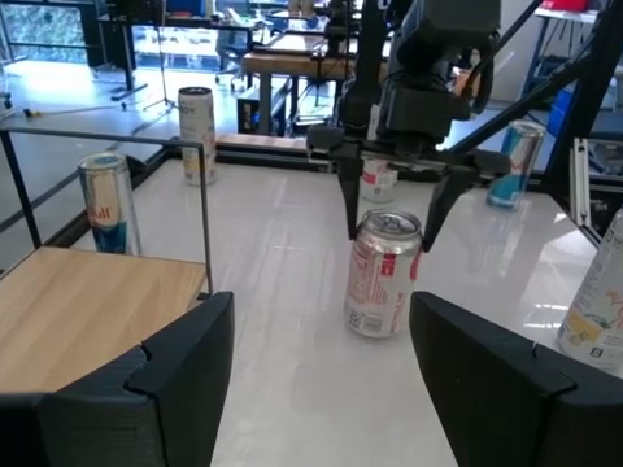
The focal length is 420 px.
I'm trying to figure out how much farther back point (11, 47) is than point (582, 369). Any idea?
approx. 3.92 m
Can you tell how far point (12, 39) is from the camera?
approx. 3.96 m
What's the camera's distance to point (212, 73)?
approx. 3.96 m
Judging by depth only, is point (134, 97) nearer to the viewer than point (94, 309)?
no
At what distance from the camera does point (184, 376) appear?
approx. 0.07 m
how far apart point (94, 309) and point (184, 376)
approx. 0.35 m
